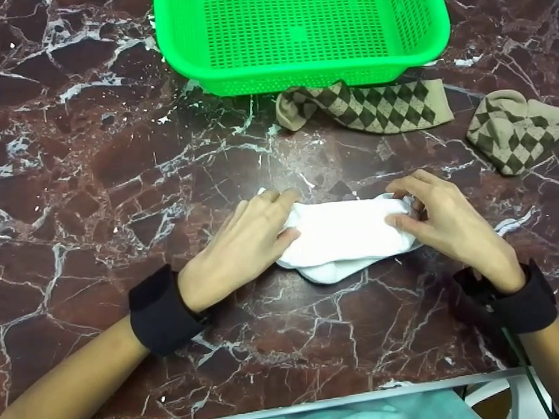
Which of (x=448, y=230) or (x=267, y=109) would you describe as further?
(x=267, y=109)

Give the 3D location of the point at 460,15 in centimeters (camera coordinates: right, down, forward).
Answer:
(31.1, -33.3, 56.7)

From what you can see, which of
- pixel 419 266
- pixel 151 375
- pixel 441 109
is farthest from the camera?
pixel 441 109

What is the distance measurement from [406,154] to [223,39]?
1.075 ft

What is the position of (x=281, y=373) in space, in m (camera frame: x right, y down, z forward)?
(0.003, 0.202, 0.419)

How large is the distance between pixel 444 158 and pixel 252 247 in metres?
0.340

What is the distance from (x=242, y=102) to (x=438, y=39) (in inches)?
11.24

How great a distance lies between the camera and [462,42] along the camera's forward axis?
0.554 m

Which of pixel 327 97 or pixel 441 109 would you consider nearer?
pixel 327 97

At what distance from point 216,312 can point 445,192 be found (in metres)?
0.309

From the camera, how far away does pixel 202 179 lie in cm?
48.4

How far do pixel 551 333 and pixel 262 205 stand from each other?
33.7cm

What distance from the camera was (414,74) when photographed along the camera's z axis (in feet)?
1.759

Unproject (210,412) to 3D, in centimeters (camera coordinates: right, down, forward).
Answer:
(-8.1, 23.9, 40.7)

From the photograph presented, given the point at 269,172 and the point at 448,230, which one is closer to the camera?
the point at 448,230

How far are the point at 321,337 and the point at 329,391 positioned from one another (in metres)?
0.064

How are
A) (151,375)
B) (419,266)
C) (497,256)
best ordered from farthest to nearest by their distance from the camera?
1. (419,266)
2. (151,375)
3. (497,256)

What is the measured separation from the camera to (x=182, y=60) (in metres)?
0.426

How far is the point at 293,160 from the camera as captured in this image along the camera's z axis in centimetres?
49.2

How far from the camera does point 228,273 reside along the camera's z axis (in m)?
0.331

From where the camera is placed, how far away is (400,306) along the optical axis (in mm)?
441

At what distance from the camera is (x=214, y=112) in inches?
20.11

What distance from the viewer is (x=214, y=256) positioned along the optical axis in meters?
0.337
